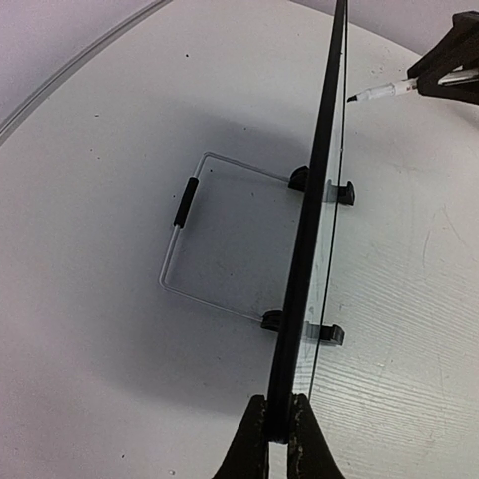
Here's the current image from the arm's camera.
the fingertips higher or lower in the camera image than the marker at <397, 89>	Lower.
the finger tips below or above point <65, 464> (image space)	Above.
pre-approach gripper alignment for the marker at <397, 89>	Right 83 mm / up 86 mm.
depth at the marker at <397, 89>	222 mm.
